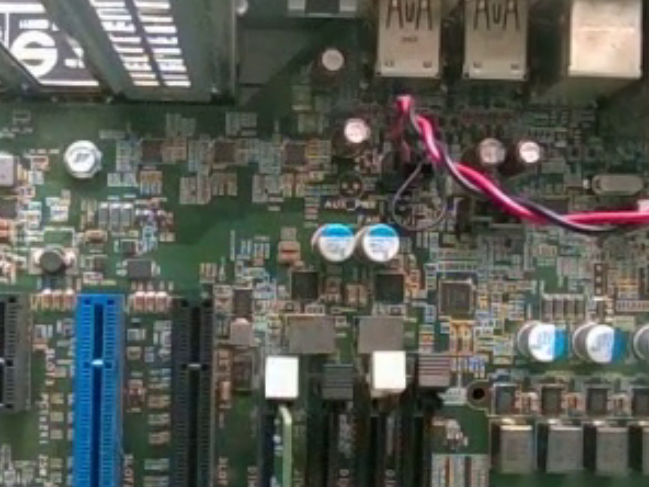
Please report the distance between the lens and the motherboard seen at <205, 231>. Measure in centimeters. 19.1 cm
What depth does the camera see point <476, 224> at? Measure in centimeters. 19.7 cm
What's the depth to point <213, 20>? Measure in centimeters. 13.6 cm
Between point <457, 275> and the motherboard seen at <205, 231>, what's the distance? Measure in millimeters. 57 mm
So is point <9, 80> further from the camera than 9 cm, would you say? yes
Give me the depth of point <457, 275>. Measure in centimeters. 19.7 cm
